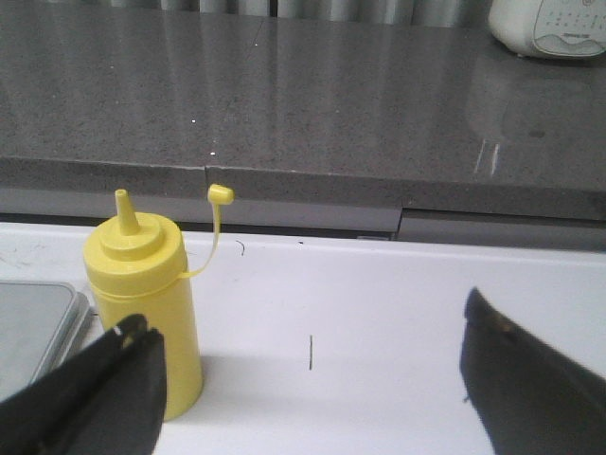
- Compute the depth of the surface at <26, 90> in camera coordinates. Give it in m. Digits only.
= 0.632
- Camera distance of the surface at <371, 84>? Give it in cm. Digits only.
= 71.7
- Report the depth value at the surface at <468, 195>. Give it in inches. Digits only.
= 20.1
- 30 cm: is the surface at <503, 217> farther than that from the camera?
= yes
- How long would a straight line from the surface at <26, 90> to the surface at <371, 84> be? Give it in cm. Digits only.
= 48.7
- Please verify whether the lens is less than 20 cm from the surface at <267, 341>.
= no
